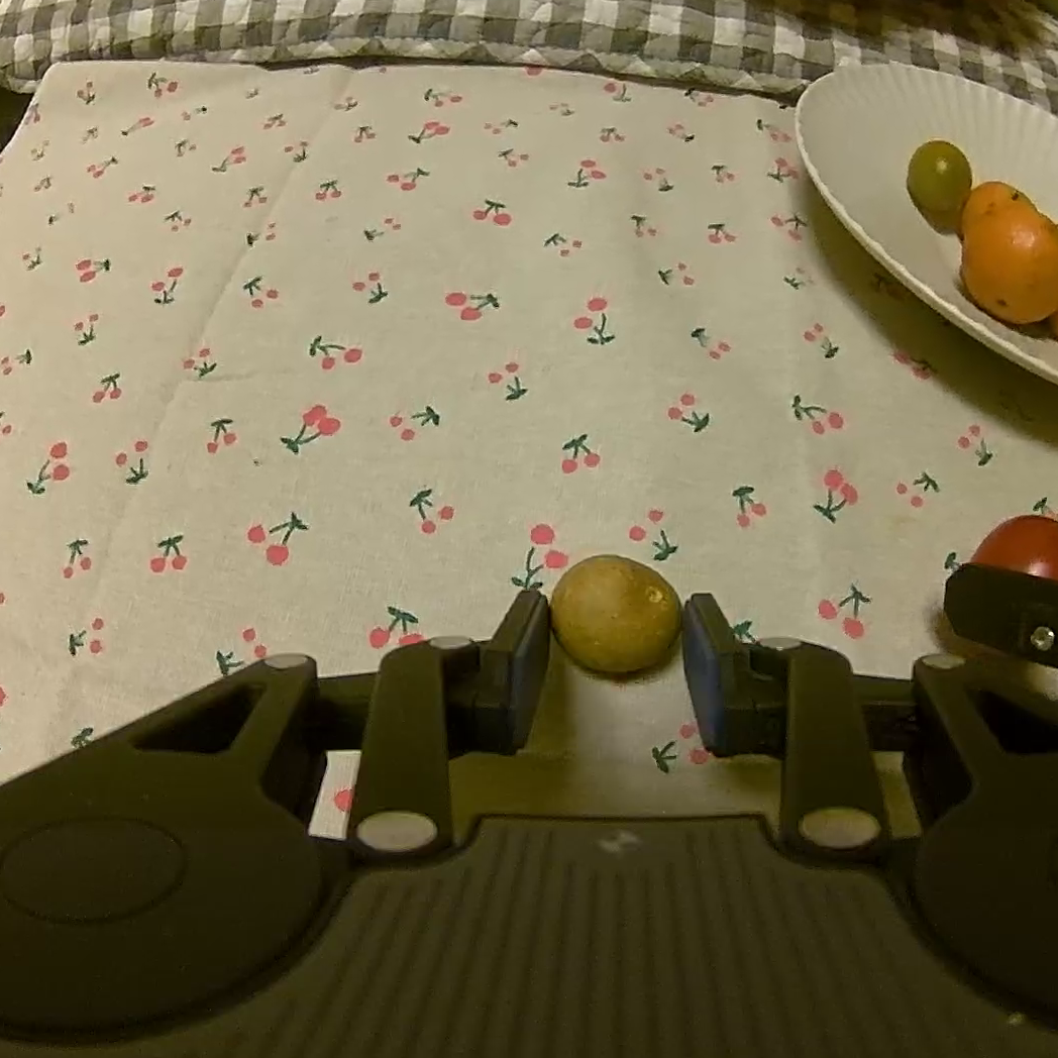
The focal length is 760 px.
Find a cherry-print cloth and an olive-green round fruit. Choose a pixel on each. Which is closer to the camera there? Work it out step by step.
Cherry-print cloth: pixel (253, 362), depth ~ 21.5 cm
Olive-green round fruit: pixel (613, 613), depth ~ 15.0 cm
Depths: 15.0 < 21.5
Answer: olive-green round fruit
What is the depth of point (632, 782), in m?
0.157
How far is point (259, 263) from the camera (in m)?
0.239
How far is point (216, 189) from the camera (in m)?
0.261
